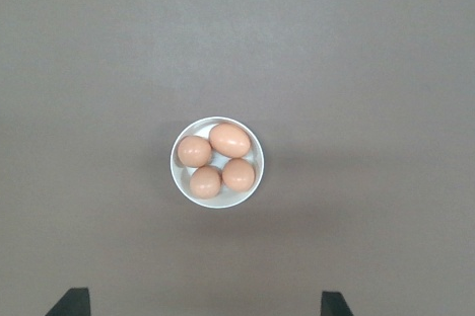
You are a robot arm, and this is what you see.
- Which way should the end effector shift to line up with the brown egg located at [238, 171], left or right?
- Right.
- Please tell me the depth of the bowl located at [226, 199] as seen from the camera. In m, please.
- 0.516 m.
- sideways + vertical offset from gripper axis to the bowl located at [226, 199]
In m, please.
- Right 0.003 m and down 0.036 m.
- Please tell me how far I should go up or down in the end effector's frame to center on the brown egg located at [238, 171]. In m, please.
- Up 0.002 m.
